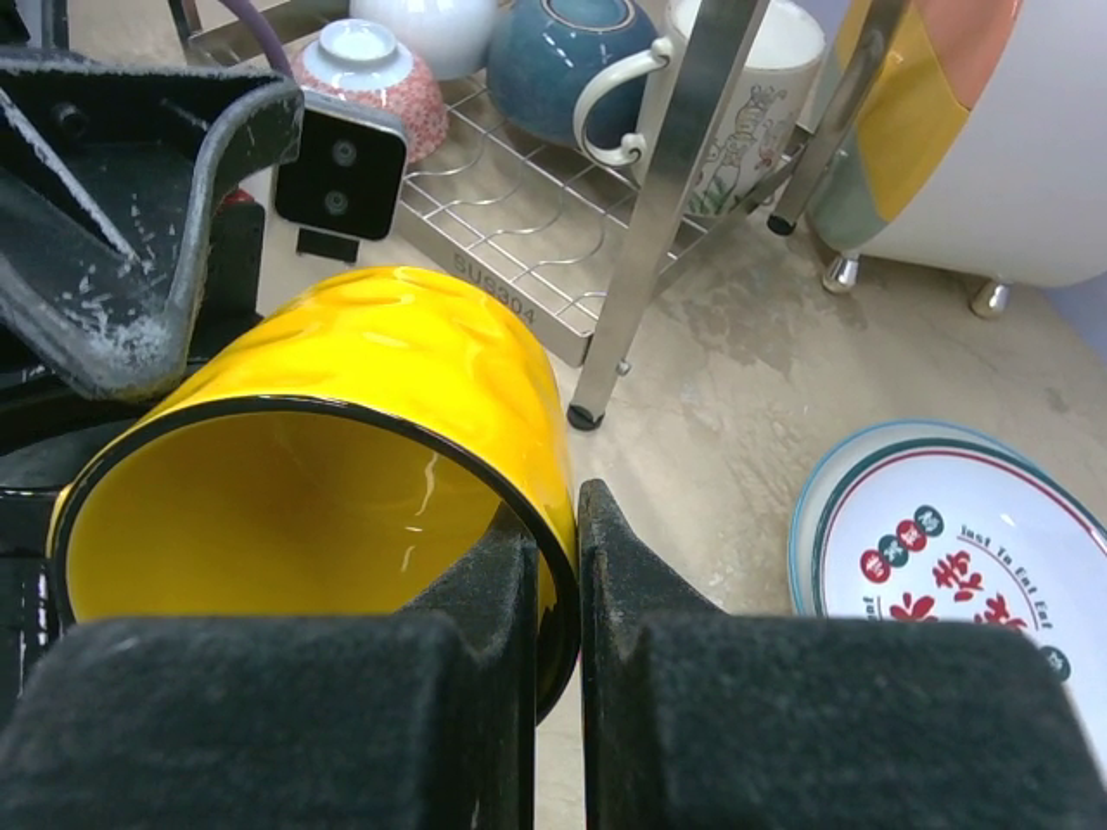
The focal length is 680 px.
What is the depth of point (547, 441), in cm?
13.0
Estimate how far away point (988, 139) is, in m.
0.371
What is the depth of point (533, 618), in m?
0.113
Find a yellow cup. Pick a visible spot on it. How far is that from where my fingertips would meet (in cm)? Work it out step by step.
Where the fingertips would meet: pixel (559, 496), depth: about 15.0 cm
Yellow cup: pixel (332, 462), depth: about 17.0 cm
Forward = object depth - fingertip depth = 17.0 - 15.0 = 2.0 cm
Right of the fingertips: about -5.7 cm
Down from the fingertips: about -0.6 cm
Straight-line distance = sqrt(forward^2 + right^2 + down^2) = sqrt(2.0^2 + (-5.7)^2 + (-0.6)^2) = 6.1 cm
